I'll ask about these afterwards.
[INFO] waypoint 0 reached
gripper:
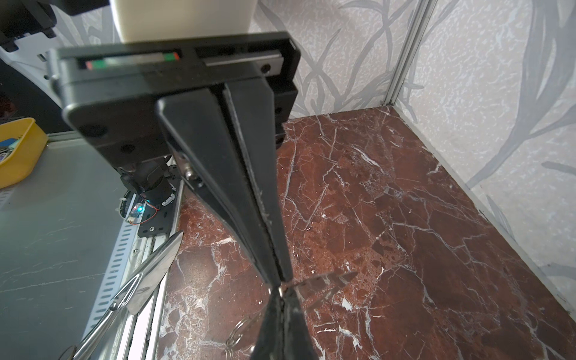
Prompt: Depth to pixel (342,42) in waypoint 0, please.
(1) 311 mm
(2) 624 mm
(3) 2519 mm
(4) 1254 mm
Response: (2) 624 mm

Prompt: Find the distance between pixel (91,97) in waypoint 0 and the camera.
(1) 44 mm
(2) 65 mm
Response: (2) 65 mm

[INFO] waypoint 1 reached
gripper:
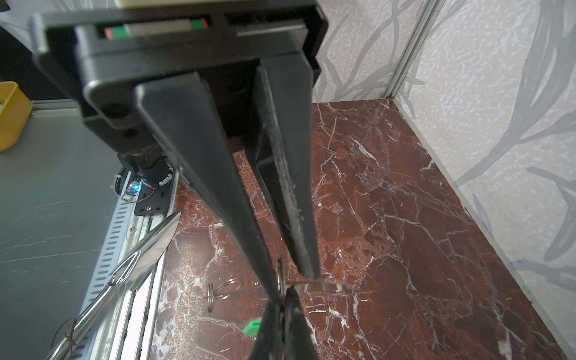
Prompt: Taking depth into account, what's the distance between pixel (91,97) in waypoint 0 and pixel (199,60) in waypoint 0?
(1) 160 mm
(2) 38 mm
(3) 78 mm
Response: (2) 38 mm

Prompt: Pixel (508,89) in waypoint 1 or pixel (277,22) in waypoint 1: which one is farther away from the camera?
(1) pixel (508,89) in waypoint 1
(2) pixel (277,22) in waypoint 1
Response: (1) pixel (508,89) in waypoint 1

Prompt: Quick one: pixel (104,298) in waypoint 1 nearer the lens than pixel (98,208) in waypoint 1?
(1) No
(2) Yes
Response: (2) Yes

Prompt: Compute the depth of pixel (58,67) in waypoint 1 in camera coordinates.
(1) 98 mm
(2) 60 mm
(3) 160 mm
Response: (2) 60 mm

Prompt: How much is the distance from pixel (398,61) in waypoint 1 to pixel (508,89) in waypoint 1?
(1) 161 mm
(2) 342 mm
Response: (2) 342 mm

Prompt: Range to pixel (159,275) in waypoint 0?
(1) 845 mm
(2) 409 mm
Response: (2) 409 mm

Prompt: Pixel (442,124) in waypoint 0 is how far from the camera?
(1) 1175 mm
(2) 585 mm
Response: (2) 585 mm

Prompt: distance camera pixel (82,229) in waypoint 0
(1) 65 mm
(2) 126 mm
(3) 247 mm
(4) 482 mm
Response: (4) 482 mm

